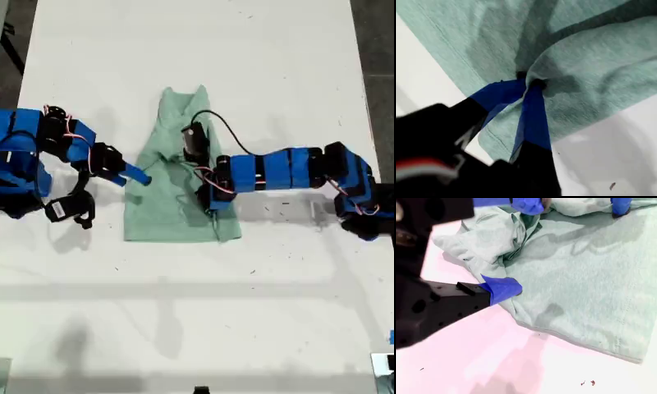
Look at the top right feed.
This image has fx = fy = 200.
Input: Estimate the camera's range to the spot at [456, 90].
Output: It's about 18.8 centimeters away.
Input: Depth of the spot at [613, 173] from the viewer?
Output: The spot at [613, 173] sits about 16.5 centimeters away.
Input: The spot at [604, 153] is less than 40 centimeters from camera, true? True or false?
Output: true
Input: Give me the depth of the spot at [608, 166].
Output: Approximately 16.3 centimeters.
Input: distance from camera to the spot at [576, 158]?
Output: That's 17.3 centimeters.
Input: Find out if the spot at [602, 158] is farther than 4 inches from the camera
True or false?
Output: true
